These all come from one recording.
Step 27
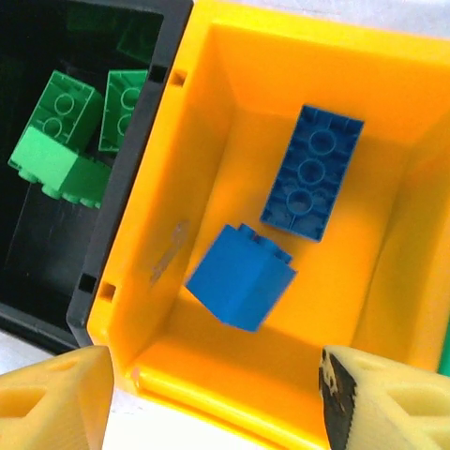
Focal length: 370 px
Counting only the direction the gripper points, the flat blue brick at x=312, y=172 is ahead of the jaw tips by 11.0 centimetres.
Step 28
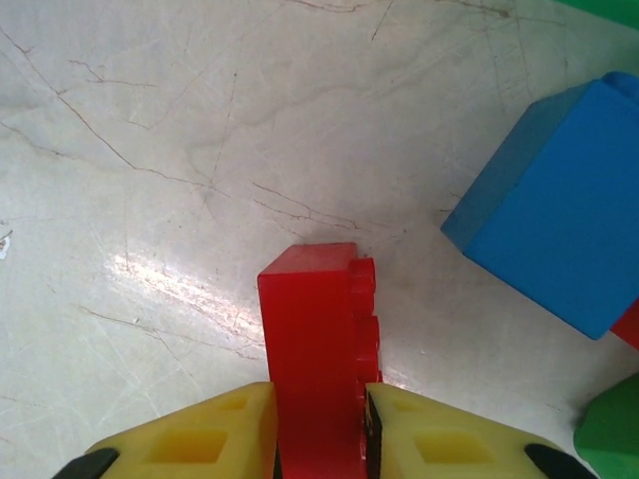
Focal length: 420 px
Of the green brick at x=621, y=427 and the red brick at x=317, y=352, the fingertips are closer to the red brick.
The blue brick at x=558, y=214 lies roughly 6.2 centimetres from the fingertips.
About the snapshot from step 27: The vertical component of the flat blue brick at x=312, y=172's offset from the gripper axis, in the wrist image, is 1.5 centimetres up.
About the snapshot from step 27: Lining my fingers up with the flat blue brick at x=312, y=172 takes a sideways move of 5.0 centimetres to the right.
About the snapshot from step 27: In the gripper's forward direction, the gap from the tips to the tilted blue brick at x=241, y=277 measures 6.7 centimetres.
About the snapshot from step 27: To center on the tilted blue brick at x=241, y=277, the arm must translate right.
